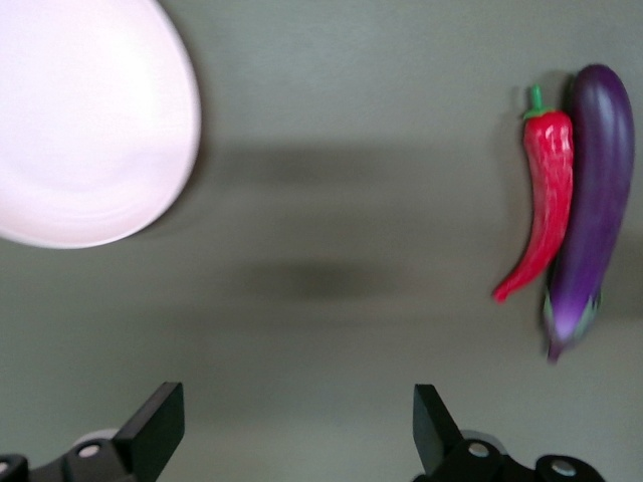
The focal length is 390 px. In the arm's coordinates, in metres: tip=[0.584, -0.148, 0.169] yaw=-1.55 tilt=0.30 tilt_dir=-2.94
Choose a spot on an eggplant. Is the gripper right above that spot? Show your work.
Eggplant: pixel (601, 115)
Spot straight below the gripper: (300, 245)
Error right in the picture ≈ 0.209 m
Error up in the picture ≈ 0.099 m
Picture right, in the arm's axes = (cos(yaw), sin(yaw)) = (cos(-1.55), sin(-1.55)) = (0.021, -1.000)
Picture up, in the arm's axes = (-sin(yaw), cos(yaw)) = (1.000, 0.021)
Move = error right × picture right + error up × picture up = 0.209 × (0.021, -1.000) + 0.099 × (1.000, 0.021) = (0.103, -0.207) m
New position = tip + move = (0.584, -0.148) + (0.103, -0.207) = (0.687, -0.355) m
Length of the move = √(0.103² + (-0.207)²) = 0.231 m
Lined up (within 0.02 m)? 0.231 ≥ 0.02, so no
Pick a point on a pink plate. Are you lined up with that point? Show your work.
Pink plate: pixel (101, 114)
Spot straight below the gripper: (300, 245)
Error right in the picture ≈ -0.134 m
Error up in the picture ≈ 0.105 m
Picture right, in the arm's axes = (cos(yaw), sin(yaw)) = (cos(-1.55), sin(-1.55)) = (0.021, -1.000)
Picture up, in the arm's axes = (-sin(yaw), cos(yaw)) = (1.000, 0.021)
Move = error right × picture right + error up × picture up = -0.134 × (0.021, -1.000) + 0.105 × (1.000, 0.021) = (0.102, 0.136) m
New position = tip + move = (0.584, -0.148) + (0.102, 0.136) = (0.686, -0.012) m
Length of the move = √(0.102² + 0.136²) = 0.170 m
Lined up (within 0.02 m)? 0.170 ≥ 0.02, so no
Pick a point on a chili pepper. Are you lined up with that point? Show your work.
Chili pepper: pixel (548, 143)
Spot straight below the gripper: (300, 245)
Error right in the picture ≈ 0.184 m
Error up in the picture ≈ 0.080 m
Picture right, in the arm's axes = (cos(yaw), sin(yaw)) = (cos(-1.55), sin(-1.55)) = (0.021, -1.000)
Picture up, in the arm's axes = (-sin(yaw), cos(yaw)) = (1.000, 0.021)
Move = error right × picture right + error up × picture up = 0.184 × (0.021, -1.000) + 0.080 × (1.000, 0.021) = (0.084, -0.182) m
New position = tip + move = (0.584, -0.148) + (0.084, -0.182) = (0.668, -0.330) m
Length of the move = √(0.084² + (-0.182)²) = 0.200 m
Lined up (within 0.02 m)? 0.200 ≥ 0.02, so no
